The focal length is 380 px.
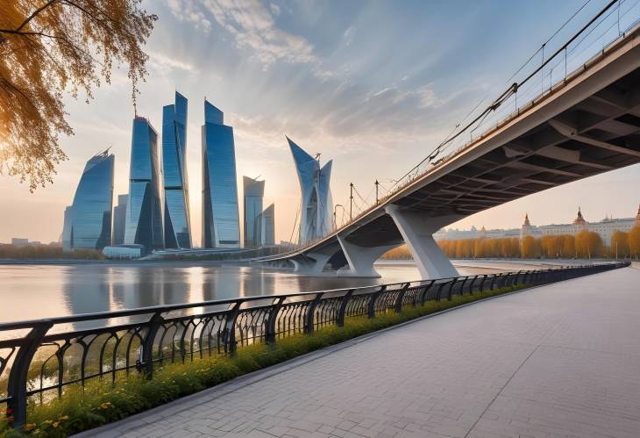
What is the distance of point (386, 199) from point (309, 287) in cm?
1217

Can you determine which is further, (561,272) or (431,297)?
(561,272)

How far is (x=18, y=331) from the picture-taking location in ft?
52.3

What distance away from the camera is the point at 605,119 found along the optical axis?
46.8 ft

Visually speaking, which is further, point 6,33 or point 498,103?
point 498,103

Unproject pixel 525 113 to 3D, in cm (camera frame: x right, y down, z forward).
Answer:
(886, -453, 1620)

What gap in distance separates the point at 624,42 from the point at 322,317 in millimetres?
12041

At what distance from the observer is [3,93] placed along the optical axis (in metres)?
5.80

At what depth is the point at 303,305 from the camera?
27.1 ft

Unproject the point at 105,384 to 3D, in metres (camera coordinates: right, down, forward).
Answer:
(-2.59, 2.00, 4.55)

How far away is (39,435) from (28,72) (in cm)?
538

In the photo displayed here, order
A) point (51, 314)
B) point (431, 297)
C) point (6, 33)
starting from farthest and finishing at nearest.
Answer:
point (51, 314) > point (431, 297) > point (6, 33)

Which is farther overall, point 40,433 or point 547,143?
point 547,143

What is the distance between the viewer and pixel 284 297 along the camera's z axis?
732 cm

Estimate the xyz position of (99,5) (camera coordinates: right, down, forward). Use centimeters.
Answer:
(-343, -331, 584)

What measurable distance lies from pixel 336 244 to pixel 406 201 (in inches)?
1016

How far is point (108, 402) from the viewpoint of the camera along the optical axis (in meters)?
4.17

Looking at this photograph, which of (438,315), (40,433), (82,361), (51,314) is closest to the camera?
(40,433)

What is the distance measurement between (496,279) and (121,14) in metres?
21.4

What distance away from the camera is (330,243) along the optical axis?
54094 millimetres

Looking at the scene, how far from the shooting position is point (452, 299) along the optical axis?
593 inches

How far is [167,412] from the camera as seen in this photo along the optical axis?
4.44 metres

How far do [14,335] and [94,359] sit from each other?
6691mm
